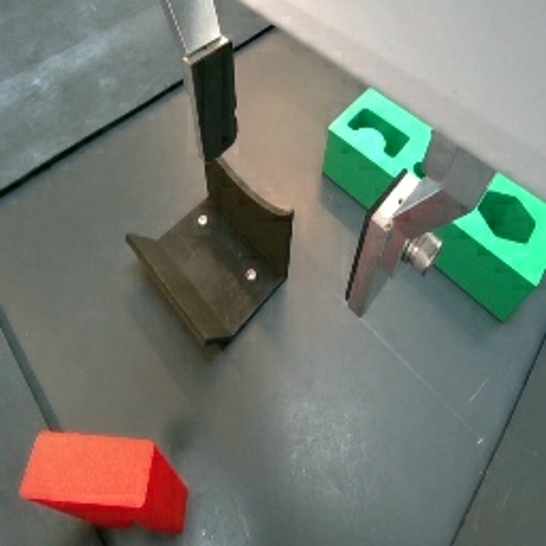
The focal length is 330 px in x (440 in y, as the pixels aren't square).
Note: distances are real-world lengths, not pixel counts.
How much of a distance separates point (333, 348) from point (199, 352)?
4.90 inches

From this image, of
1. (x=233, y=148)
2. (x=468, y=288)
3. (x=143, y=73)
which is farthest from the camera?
(x=143, y=73)

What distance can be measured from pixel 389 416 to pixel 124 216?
1.034ft

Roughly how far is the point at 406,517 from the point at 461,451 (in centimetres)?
6.6

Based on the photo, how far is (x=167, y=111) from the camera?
462 millimetres

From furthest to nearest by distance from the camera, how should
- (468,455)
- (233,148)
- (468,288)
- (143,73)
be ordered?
1. (143,73)
2. (233,148)
3. (468,288)
4. (468,455)

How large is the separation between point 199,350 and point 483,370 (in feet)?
0.86

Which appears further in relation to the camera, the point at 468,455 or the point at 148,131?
the point at 148,131

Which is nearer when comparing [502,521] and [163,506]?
[163,506]

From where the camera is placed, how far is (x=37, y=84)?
399 mm

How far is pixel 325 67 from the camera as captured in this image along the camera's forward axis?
1.697ft

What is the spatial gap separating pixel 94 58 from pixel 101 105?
4.5 cm

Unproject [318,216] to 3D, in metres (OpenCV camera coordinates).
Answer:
(0.060, -0.048, 0.382)

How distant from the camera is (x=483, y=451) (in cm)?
27.2

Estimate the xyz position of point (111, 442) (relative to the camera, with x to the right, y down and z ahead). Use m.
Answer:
(-0.082, 0.067, 0.174)

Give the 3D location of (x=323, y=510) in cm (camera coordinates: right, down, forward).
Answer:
(4.3, 13.6, 25.1)

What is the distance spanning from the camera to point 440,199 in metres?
0.09

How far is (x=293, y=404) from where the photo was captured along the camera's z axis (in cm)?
28.7

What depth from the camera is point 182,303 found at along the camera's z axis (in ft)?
0.94

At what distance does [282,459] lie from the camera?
267 millimetres

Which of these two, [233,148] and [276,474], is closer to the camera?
[276,474]

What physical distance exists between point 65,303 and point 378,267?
31.7 centimetres

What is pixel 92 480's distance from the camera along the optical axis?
166 mm
